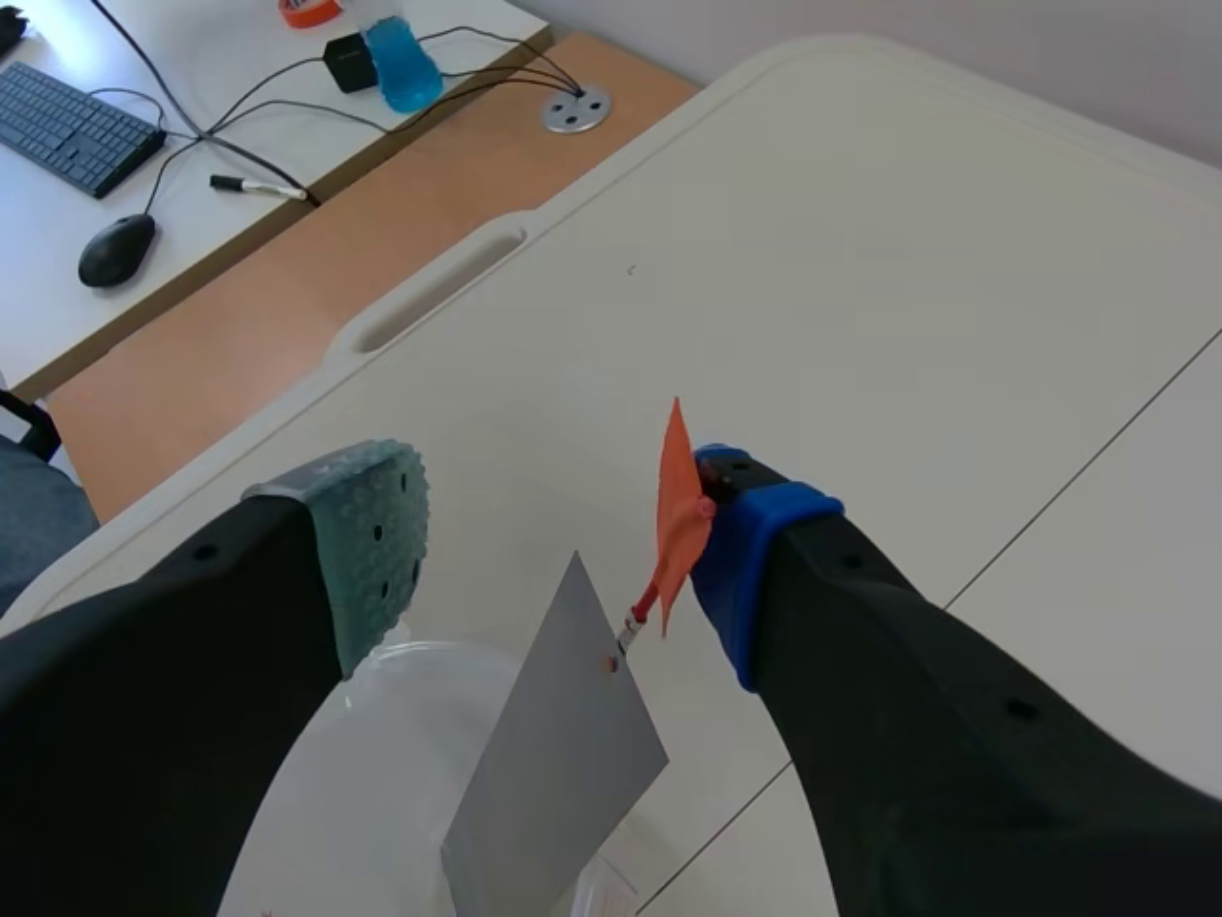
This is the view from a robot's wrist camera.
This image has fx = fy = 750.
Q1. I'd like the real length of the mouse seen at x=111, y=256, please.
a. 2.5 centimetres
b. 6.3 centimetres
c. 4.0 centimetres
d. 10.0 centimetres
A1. d

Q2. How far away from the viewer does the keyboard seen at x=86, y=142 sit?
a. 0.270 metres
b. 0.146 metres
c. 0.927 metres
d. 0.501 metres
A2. c

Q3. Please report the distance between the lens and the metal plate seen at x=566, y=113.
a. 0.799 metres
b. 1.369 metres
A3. a

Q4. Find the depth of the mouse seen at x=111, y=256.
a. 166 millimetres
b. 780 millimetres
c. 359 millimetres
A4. b

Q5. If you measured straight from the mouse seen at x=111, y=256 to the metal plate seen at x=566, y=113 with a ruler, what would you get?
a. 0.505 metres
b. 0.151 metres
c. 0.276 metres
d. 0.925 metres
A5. a

